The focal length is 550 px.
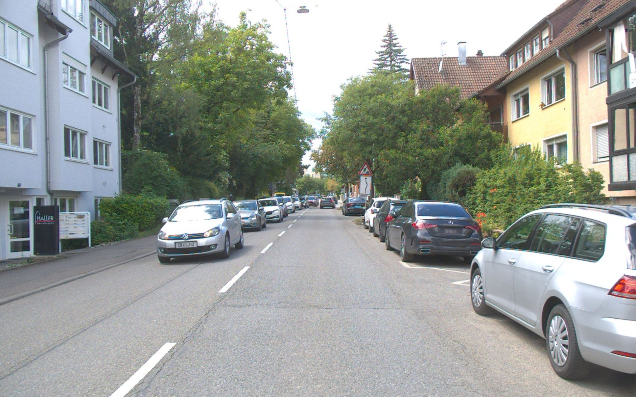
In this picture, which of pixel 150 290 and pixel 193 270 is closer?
pixel 150 290

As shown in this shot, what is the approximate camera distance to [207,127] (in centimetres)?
3866

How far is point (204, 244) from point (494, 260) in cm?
827

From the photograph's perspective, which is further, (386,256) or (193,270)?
(386,256)

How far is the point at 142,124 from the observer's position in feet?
124

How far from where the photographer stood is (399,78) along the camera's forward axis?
107ft

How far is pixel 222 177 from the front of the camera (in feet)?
182

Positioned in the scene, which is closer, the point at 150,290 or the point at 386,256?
the point at 150,290

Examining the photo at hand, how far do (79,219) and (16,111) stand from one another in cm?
405

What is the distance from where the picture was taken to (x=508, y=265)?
20.5ft

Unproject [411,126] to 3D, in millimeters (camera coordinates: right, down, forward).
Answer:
(4831, -3552, 28130)

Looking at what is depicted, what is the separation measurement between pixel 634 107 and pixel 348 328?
15534 millimetres

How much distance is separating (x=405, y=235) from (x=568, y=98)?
1359cm

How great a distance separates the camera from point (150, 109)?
35.2 metres

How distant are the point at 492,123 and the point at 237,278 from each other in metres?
23.4

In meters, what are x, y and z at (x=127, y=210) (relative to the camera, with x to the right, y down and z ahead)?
(-8.01, 0.46, 23.02)

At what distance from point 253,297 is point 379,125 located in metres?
20.9

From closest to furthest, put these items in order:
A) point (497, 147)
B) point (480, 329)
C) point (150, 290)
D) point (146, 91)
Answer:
point (480, 329) < point (150, 290) < point (497, 147) < point (146, 91)

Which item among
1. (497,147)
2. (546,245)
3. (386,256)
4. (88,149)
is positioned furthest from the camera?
(497,147)

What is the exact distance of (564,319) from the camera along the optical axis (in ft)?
15.7

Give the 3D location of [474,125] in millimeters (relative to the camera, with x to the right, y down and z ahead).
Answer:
(7662, -3434, 26642)

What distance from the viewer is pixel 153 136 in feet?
114

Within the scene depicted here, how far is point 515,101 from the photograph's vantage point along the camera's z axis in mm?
29484
